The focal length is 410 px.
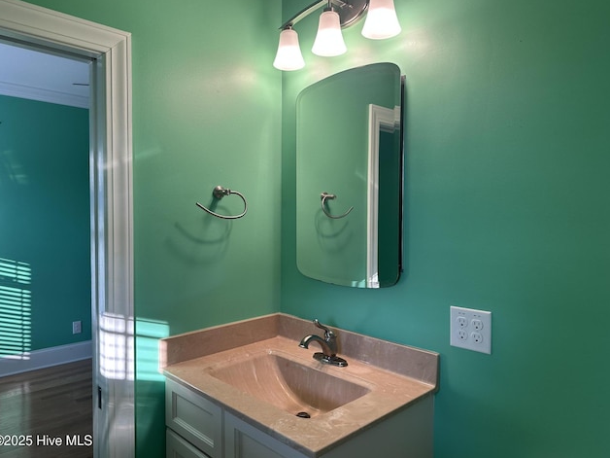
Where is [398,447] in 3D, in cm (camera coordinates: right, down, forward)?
(26, 62, 117)

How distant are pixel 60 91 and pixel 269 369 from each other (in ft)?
10.8

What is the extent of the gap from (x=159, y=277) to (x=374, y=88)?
998 mm

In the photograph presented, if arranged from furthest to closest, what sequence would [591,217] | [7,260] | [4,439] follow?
[7,260] → [4,439] → [591,217]

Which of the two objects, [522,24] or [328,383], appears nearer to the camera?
[522,24]

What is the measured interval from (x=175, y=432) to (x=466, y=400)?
3.16 ft

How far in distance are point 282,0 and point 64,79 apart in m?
2.33

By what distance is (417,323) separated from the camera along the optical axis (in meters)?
1.35

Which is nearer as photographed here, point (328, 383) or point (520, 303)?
point (520, 303)

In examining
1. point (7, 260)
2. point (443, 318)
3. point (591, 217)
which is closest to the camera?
point (591, 217)

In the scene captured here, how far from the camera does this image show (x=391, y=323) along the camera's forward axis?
1423 millimetres

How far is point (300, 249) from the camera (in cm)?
172

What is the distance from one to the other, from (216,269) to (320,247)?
0.42m

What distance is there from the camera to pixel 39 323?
353cm

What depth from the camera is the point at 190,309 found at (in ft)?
5.07

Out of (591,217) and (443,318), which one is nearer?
(591,217)

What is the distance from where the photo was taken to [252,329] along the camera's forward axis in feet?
5.65

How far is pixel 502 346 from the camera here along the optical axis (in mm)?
1150

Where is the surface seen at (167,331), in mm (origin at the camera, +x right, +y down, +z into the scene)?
(-491, 364, 1477)

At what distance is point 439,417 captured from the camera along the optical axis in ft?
4.22

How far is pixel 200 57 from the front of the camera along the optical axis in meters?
1.55

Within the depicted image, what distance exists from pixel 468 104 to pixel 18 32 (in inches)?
50.8

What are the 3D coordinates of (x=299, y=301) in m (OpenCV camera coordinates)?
(-0.02, 0.31, 1.76)
